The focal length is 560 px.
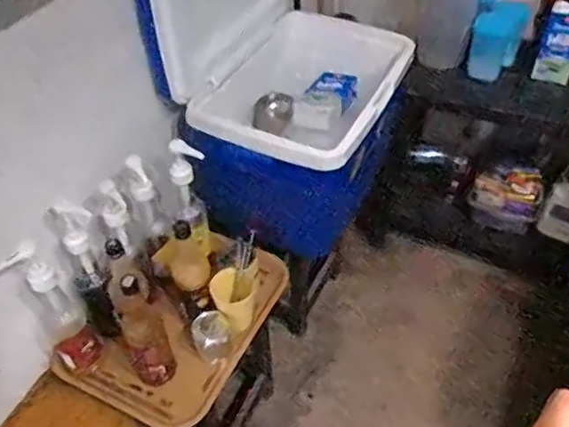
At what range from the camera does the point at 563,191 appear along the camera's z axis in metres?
1.629

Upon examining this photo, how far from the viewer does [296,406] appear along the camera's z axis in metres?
1.543

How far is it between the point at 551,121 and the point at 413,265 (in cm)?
58.0

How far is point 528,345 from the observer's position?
162.7 centimetres

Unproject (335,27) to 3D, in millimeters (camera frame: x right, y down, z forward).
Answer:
(129, -472, 1407)

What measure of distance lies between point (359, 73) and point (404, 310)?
0.716 meters

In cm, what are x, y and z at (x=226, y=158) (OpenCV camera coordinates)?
(-11.6, -10.9, 110.4)

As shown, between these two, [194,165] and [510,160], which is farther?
[510,160]

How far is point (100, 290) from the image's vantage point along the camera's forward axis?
3.331 ft

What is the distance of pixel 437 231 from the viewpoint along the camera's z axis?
5.799 feet

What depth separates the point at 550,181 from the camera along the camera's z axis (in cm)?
163.6

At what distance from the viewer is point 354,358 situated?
1.608 meters

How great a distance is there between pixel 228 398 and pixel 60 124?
0.791 m

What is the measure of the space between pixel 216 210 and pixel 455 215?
89.2cm

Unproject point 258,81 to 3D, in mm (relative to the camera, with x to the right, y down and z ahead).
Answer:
(-64, -319, 1341)

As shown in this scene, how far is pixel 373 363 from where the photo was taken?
1.595 m

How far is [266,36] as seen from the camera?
1313 mm

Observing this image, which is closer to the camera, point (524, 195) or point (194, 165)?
point (194, 165)

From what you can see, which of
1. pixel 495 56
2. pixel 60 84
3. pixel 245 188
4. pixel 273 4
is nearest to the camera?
pixel 60 84

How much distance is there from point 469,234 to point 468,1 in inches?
27.40

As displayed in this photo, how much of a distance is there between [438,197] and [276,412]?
808 mm

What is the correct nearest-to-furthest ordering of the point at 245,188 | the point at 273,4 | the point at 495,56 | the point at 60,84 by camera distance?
the point at 60,84, the point at 245,188, the point at 273,4, the point at 495,56

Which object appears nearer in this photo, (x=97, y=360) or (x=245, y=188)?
(x=97, y=360)
